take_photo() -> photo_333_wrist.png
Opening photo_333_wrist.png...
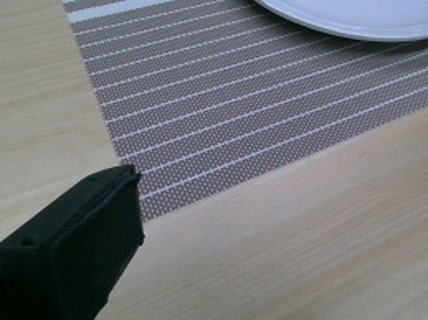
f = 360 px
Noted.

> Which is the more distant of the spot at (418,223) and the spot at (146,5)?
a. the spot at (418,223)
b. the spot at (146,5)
b
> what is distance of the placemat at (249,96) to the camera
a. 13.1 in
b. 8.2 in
b
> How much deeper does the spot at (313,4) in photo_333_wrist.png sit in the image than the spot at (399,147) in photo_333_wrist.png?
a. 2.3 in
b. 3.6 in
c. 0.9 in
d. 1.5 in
a
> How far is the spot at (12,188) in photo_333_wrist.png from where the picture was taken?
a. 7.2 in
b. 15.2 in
a
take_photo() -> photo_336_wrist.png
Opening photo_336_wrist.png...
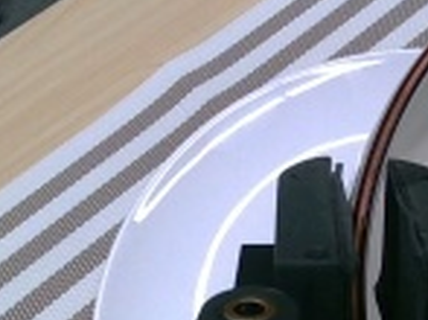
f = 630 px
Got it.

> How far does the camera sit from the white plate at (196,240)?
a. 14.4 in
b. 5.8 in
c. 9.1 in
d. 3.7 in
c
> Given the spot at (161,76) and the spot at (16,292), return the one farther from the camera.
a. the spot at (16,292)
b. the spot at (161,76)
b
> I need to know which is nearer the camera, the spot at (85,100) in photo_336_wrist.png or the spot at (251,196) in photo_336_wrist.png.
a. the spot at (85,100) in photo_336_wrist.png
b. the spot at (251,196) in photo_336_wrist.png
b
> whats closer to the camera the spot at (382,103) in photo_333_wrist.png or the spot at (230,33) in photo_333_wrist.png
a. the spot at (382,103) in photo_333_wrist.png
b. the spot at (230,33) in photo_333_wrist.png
a
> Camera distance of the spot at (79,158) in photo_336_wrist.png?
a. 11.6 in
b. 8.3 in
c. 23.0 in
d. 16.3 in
a
